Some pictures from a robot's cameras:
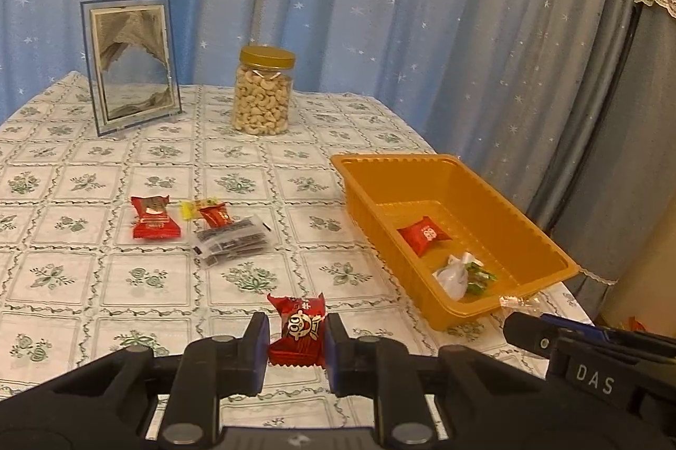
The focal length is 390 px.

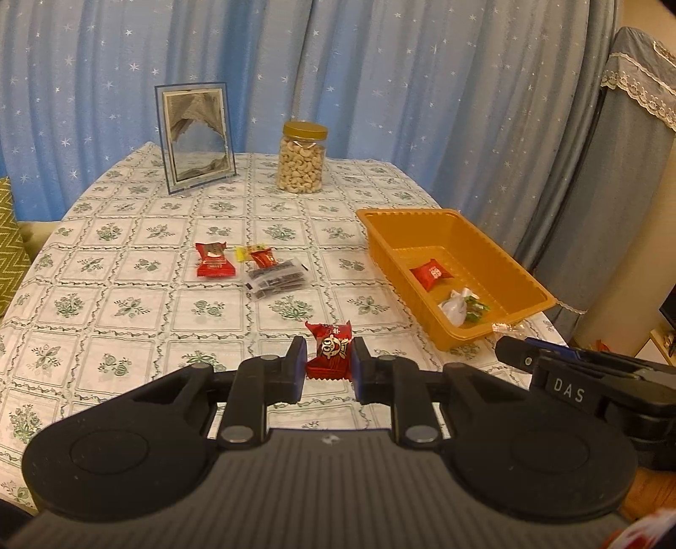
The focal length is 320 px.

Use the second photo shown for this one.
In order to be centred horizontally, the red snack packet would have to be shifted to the right.
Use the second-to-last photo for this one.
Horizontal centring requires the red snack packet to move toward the right.
